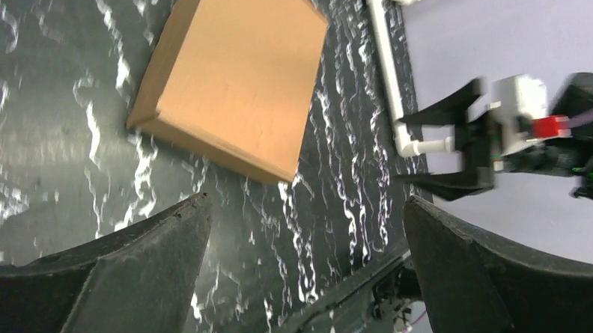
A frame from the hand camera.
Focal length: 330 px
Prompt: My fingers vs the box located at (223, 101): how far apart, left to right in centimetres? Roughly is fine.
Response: left: 9 centimetres

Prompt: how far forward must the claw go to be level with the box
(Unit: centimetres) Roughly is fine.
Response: 19 centimetres

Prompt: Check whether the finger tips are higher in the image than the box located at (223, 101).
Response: no

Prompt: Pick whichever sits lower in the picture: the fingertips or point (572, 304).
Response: point (572, 304)

